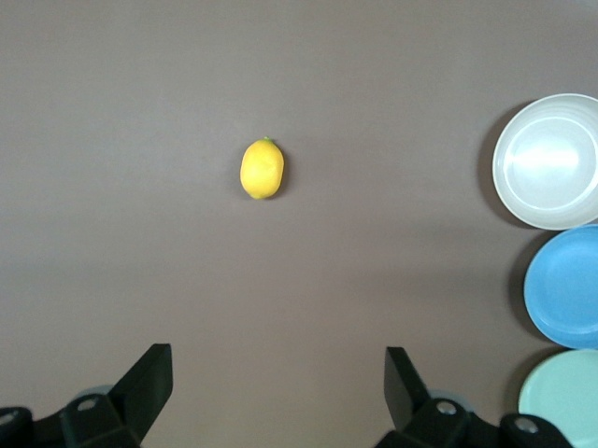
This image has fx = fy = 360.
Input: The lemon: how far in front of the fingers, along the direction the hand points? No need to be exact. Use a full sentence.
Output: The axial distance from the jaws to the lemon is 36 centimetres.
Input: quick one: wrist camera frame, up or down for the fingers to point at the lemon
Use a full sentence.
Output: Per the wrist feed, pointing the jaws at the lemon needs a move up.
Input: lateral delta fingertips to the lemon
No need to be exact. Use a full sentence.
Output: Centering the tool tip on the lemon calls for a sideways translation of 5 centimetres left.
